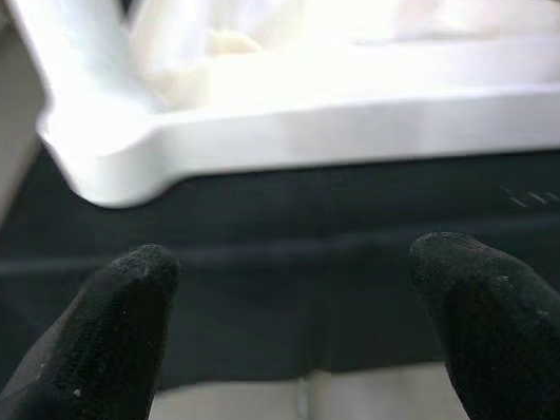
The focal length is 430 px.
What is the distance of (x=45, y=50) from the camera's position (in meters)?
0.152

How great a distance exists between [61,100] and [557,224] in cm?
20.6

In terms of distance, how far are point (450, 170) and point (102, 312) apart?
0.577 feet

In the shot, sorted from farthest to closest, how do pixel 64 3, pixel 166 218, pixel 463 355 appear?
pixel 166 218 > pixel 64 3 > pixel 463 355

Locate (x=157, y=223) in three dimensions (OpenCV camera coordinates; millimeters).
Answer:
(-53, 6, 186)

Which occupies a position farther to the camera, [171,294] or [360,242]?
[360,242]

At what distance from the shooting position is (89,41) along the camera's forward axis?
0.153m

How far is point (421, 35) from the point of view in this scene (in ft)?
0.858

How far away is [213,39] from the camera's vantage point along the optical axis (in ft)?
0.766

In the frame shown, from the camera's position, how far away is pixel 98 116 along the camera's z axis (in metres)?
0.170

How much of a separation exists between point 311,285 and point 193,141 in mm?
81

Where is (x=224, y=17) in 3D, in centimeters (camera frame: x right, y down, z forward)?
(-3.4, -11.8, 26.4)

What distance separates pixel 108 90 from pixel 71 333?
0.417 feet

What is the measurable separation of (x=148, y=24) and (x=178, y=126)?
11.4 cm

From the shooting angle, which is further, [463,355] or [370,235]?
[370,235]

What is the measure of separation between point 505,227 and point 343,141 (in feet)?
0.251

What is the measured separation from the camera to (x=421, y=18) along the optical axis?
0.903 ft

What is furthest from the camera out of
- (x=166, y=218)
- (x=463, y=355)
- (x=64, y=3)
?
(x=166, y=218)

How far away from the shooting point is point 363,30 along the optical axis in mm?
266

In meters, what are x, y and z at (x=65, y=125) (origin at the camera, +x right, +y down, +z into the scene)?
(-0.086, -0.034, 0.172)

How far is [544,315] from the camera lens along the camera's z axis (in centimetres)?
6.4

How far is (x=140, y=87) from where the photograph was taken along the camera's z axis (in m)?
0.179

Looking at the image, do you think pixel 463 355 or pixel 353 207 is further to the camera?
pixel 353 207
